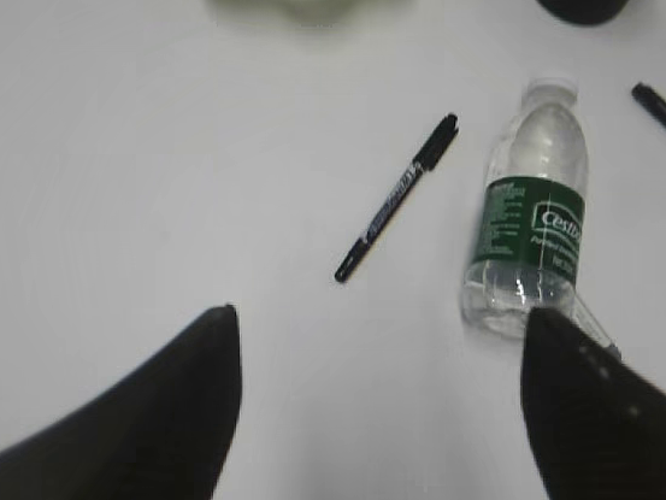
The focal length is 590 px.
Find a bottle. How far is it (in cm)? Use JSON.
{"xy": [524, 266], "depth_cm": 31.9}
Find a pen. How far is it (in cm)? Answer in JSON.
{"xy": [441, 139], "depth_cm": 40.2}
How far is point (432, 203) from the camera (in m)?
0.39
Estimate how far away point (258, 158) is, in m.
0.39
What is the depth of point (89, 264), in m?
0.35
